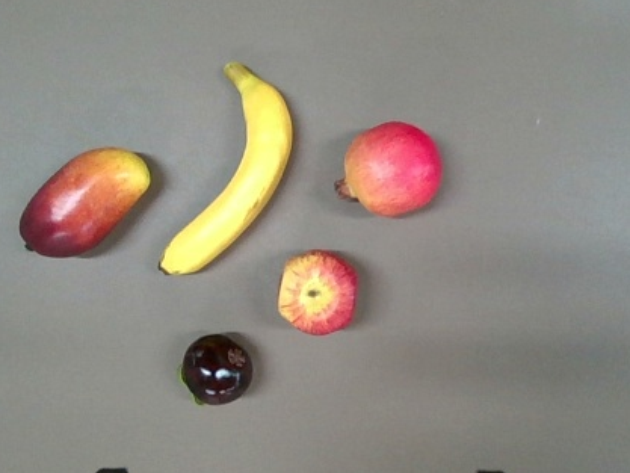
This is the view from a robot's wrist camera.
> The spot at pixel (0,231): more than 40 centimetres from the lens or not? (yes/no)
yes
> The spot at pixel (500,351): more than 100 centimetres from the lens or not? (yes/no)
no
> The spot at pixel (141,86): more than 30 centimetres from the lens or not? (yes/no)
yes
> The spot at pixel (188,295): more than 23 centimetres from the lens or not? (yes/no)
yes
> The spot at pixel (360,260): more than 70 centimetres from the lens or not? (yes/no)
no
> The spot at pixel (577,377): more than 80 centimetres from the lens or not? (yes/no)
no
